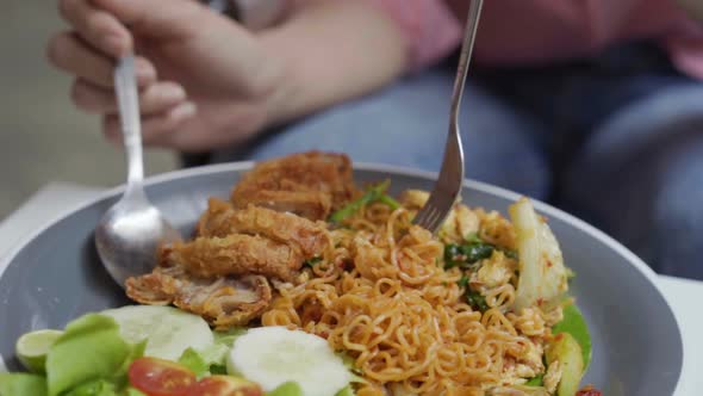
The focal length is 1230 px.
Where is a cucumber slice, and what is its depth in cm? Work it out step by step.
Position in the image: (162, 329)
Edges: (101, 313), (213, 341)
Apparent size = sqrt((213 - 101)^2 + (341 - 313)^2) = 115 px
Physical size ≈ 5.7 cm
Distance = focal length * physical size / apparent size = 1230 * 5.7 / 115 = 61.0 cm
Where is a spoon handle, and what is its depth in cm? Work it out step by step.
Position in the image: (130, 117)
Edges: (124, 56), (136, 183)
Apparent size = sqrt((136 - 124)^2 + (183 - 56)^2) = 128 px
Physical size ≈ 7.5 cm
Distance = focal length * physical size / apparent size = 1230 * 7.5 / 128 = 72.1 cm
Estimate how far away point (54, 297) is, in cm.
63.5
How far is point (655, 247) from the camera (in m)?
0.836
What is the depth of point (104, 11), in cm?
73.5
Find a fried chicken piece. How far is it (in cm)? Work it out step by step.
Position in the image: (204, 295)
Edges: (126, 284), (269, 303)
Apparent size = sqrt((269 - 126)^2 + (303 - 284)^2) = 144 px
Physical size ≈ 7.4 cm
Distance = focal length * physical size / apparent size = 1230 * 7.4 / 144 = 63.2 cm
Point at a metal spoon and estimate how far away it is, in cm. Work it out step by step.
Position in the image: (134, 208)
Edges: (124, 284), (129, 55)
Apparent size = sqrt((129 - 124)^2 + (284 - 55)^2) = 229 px
Physical size ≈ 12.7 cm
Distance = focal length * physical size / apparent size = 1230 * 12.7 / 229 = 68.2 cm
